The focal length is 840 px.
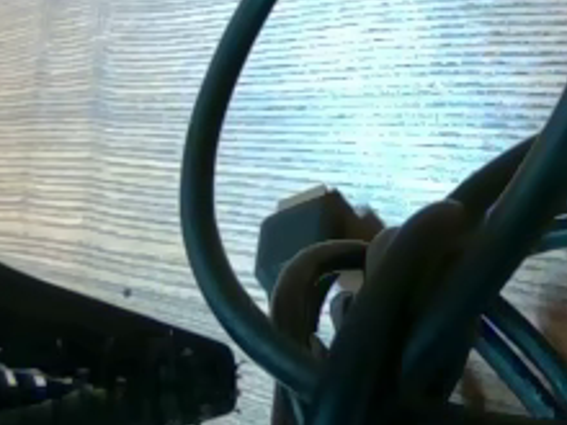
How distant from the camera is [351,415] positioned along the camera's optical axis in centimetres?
9.0

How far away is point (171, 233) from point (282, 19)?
72 millimetres

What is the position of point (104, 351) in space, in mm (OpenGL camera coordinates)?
(-25, -20, -117)

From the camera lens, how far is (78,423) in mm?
131

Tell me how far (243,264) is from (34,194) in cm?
11.2

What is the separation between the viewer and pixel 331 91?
22.0 cm

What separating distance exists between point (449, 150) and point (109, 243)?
0.130 meters

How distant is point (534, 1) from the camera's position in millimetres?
183

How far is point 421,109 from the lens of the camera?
0.657 ft

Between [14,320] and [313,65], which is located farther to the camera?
[313,65]

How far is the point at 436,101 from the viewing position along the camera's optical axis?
0.198 meters

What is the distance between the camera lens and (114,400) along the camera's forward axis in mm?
126

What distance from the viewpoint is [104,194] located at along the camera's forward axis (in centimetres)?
28.2

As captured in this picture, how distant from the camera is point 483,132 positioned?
18.8 centimetres

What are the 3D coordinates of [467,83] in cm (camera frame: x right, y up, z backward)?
(4.2, 2.9, -19.2)

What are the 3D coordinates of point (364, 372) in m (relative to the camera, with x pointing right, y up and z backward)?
(0.009, -0.017, -0.089)

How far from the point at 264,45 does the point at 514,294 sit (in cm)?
10.3

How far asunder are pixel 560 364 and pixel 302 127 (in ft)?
0.319
